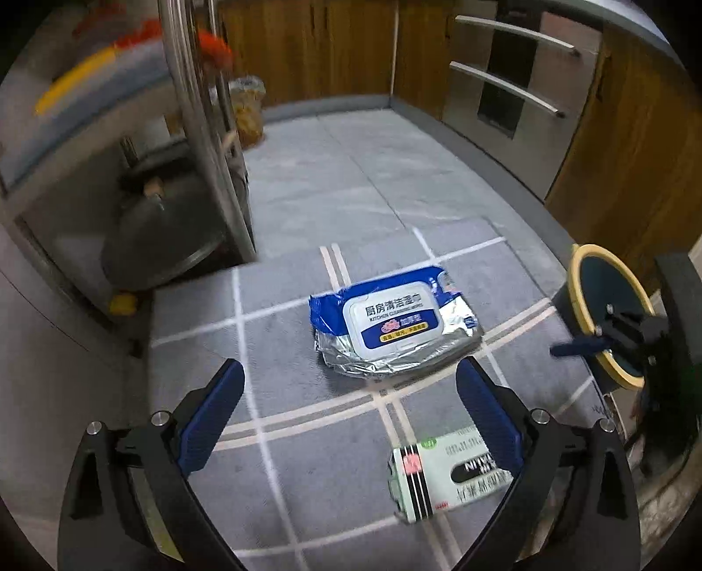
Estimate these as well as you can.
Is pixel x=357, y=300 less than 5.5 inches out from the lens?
No
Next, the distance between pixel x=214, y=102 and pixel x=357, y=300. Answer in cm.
102.9 centimeters
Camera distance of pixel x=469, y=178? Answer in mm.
883 millimeters
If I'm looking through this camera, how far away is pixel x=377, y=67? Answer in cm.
107.2 centimeters
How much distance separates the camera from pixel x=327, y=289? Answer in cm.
30.7 centimeters
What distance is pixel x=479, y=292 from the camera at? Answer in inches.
12.1 inches
